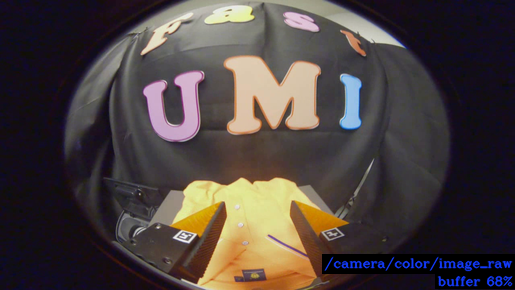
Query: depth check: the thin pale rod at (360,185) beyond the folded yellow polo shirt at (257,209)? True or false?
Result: True.
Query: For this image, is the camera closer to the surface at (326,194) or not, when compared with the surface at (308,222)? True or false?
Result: False.
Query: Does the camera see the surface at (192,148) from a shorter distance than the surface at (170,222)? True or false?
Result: False.
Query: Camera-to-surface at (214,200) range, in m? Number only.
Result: 0.246
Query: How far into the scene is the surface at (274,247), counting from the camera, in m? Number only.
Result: 0.136
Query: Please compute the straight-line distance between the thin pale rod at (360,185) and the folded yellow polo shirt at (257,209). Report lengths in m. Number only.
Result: 0.870
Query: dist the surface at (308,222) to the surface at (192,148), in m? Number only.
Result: 0.501
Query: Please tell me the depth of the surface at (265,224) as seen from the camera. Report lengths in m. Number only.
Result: 0.183
